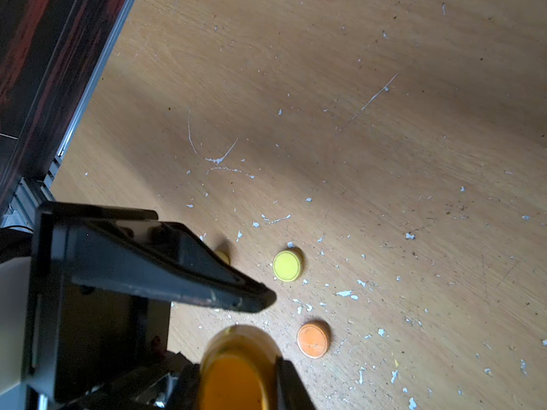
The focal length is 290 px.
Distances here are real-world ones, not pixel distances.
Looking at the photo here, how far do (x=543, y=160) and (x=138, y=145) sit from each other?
467mm

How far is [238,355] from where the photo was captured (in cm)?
8.1

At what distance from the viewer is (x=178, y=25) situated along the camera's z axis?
16.92 inches

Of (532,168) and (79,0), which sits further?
(79,0)

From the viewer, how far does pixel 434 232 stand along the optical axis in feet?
0.948

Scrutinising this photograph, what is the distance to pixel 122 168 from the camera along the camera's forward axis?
44.5 cm

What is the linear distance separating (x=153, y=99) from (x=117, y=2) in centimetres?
27.9

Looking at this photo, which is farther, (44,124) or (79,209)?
(44,124)

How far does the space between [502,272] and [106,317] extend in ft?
0.993

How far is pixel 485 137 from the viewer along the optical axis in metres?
0.284

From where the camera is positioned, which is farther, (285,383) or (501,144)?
(501,144)

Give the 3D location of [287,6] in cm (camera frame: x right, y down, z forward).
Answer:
(1.3, -22.6, 36.6)

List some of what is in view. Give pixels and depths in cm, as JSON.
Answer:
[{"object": "orange lid", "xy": [313, 340], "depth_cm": 30.5}, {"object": "open paint jar", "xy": [234, 405], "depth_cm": 7.9}, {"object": "yellow lid", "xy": [288, 265], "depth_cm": 32.2}]

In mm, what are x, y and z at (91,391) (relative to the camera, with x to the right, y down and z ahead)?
(-78, 75, 109)

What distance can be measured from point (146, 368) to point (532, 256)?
300 mm

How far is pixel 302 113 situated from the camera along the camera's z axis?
34.5 cm

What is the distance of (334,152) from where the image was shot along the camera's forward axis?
32.8 cm

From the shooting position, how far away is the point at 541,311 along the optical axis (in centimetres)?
25.9
